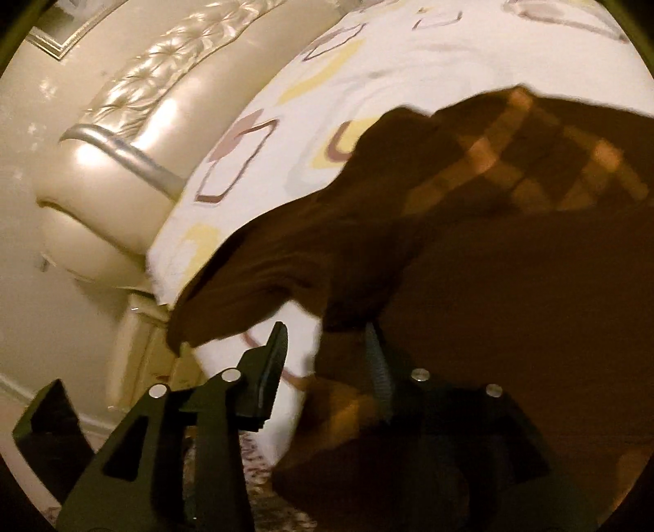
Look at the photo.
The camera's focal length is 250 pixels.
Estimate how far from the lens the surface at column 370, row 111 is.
26.5 cm, roughly.
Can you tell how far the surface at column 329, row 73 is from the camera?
Its depth is about 42.3 cm.
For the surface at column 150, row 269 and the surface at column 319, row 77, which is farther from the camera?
It would be the surface at column 150, row 269.
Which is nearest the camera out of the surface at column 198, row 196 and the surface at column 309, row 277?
The surface at column 309, row 277 is nearer.
